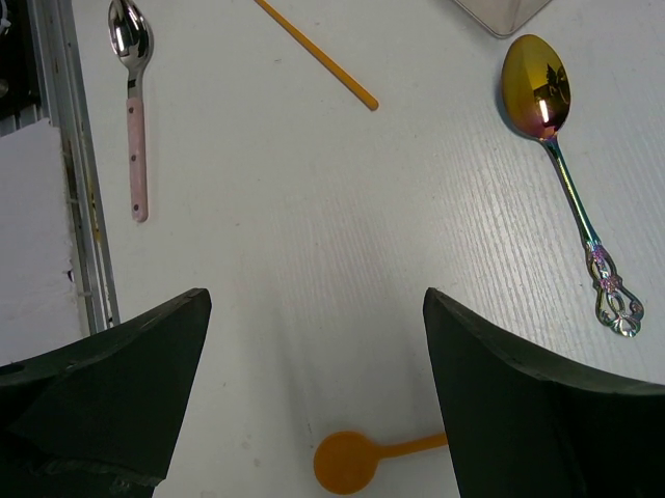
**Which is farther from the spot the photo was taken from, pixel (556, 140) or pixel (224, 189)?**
pixel (224, 189)

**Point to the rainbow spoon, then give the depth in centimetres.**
(548, 99), 26 centimeters

